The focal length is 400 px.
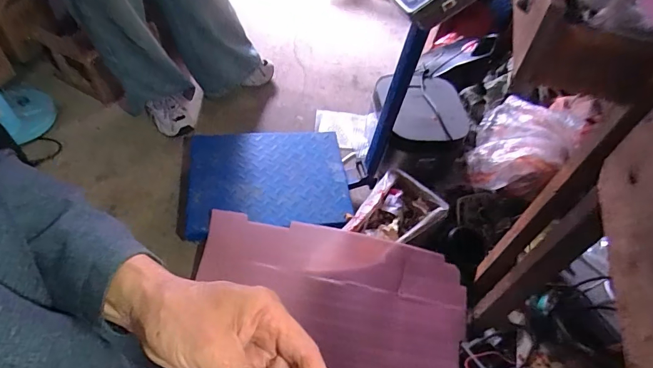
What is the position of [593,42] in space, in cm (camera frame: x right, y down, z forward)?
(38.7, -20.4, 58.2)

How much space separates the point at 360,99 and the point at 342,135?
0.27 metres

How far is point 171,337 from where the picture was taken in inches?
9.89

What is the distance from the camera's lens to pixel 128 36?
96.9 cm

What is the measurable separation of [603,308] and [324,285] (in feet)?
1.77

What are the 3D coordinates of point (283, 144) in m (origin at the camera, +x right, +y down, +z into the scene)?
(-0.131, -0.118, 1.211)

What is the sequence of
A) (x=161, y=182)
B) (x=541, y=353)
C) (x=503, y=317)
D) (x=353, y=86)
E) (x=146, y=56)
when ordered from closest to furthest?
(x=541, y=353) → (x=503, y=317) → (x=146, y=56) → (x=161, y=182) → (x=353, y=86)

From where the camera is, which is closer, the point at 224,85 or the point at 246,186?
the point at 246,186

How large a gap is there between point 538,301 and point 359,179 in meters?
0.57

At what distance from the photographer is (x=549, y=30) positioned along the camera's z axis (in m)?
0.60

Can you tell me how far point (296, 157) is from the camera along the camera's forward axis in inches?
46.95

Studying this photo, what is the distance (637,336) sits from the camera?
37.9 cm

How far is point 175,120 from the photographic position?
1.28m

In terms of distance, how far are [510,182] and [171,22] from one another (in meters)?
1.03

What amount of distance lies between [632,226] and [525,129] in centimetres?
72.6

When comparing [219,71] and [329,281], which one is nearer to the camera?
[329,281]

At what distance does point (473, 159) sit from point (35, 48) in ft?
4.48

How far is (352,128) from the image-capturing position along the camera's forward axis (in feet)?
4.57

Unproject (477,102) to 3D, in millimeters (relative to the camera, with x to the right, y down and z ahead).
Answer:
(481, -260, 1281)

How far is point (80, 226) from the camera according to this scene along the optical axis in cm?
30.3

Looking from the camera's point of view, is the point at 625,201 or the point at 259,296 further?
the point at 625,201

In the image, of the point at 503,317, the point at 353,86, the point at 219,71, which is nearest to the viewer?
the point at 503,317

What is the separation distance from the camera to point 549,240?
69.1cm
